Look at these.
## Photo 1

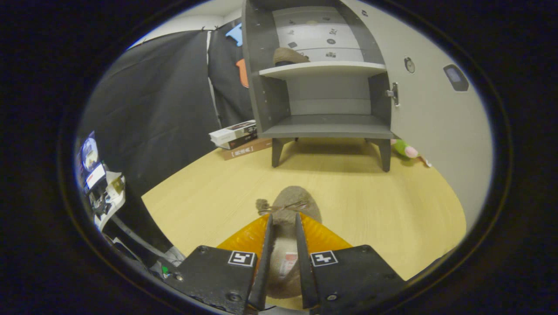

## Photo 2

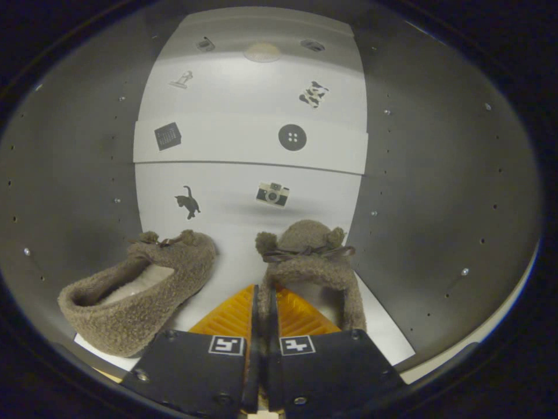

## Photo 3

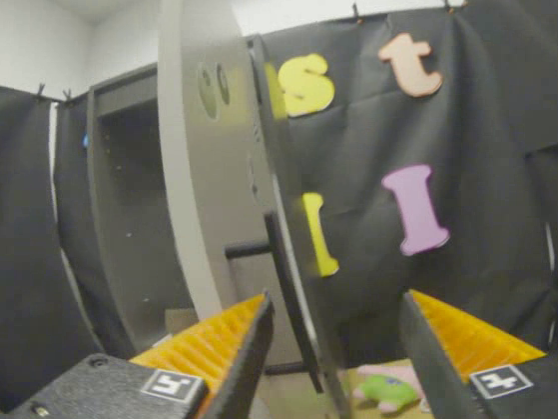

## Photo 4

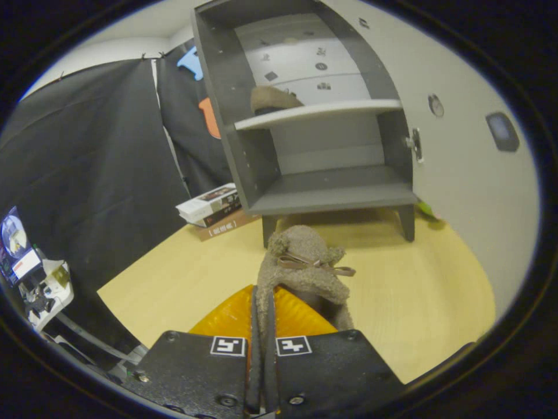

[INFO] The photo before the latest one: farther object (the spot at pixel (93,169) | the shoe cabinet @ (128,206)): the shoe cabinet @ (128,206)
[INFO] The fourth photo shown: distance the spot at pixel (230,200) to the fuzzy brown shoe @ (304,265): 49.4 cm
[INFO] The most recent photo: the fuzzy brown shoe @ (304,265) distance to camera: 13.9 cm
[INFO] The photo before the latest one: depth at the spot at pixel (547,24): 45.8 cm
